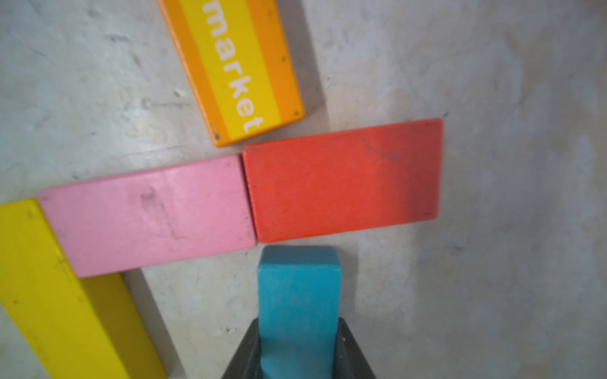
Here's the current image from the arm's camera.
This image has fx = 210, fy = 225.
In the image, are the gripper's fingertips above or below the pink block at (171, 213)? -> The gripper's fingertips appear below the pink block at (171, 213) in the image.
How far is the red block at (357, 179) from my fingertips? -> The fingertips are 66mm from the red block at (357, 179).
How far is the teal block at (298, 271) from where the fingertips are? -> It measures 34mm.
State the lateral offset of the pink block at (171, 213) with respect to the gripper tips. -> 41mm left or so.
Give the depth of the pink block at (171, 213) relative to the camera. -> It's 66mm away.
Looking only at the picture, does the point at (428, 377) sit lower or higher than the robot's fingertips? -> The point at (428, 377) is lower in the picture.
